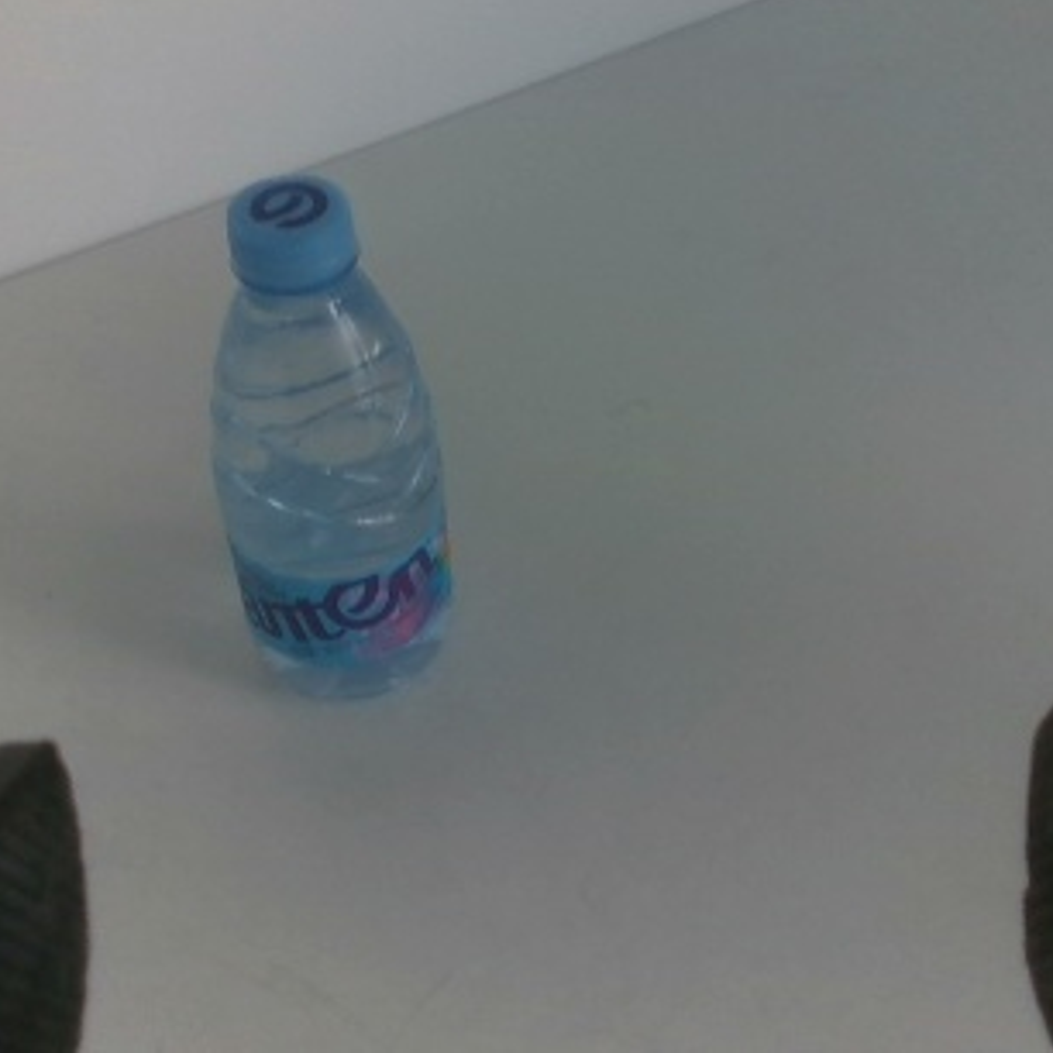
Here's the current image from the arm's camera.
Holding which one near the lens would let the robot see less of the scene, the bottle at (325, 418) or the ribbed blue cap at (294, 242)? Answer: the bottle
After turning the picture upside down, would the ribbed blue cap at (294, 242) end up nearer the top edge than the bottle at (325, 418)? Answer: no
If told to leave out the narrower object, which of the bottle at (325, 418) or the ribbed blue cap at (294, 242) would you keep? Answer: the bottle
